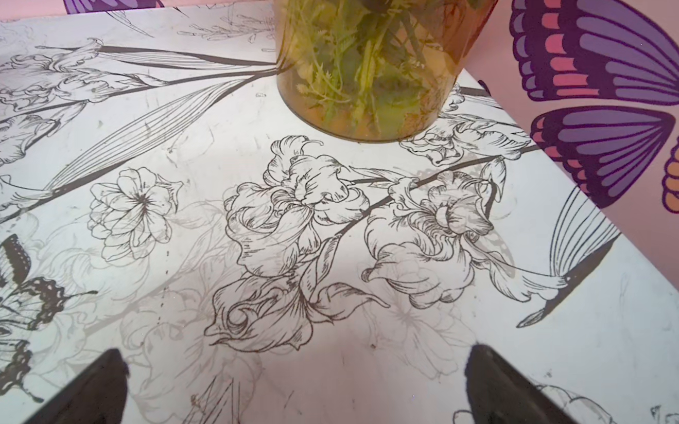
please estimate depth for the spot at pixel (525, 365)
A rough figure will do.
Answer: roughly 8in
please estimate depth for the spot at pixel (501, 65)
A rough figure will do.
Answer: roughly 13in
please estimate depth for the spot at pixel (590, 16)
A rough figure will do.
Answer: roughly 10in
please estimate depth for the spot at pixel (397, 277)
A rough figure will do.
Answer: roughly 8in
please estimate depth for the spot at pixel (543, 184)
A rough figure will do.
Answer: roughly 10in
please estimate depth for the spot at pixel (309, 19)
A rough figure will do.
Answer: roughly 8in
